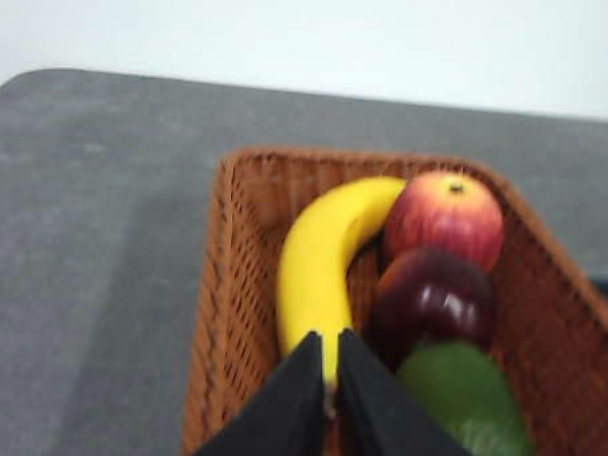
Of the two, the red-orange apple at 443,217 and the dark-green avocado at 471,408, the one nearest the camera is the dark-green avocado.
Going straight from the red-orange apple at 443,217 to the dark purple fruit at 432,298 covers 2.5 in.
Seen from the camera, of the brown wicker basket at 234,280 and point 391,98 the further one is point 391,98.
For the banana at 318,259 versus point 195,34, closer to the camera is the banana at 318,259.
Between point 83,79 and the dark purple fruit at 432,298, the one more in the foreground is the dark purple fruit at 432,298.
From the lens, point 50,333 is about 13.0 in away.
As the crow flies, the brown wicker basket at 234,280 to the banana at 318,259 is 2.1 in.
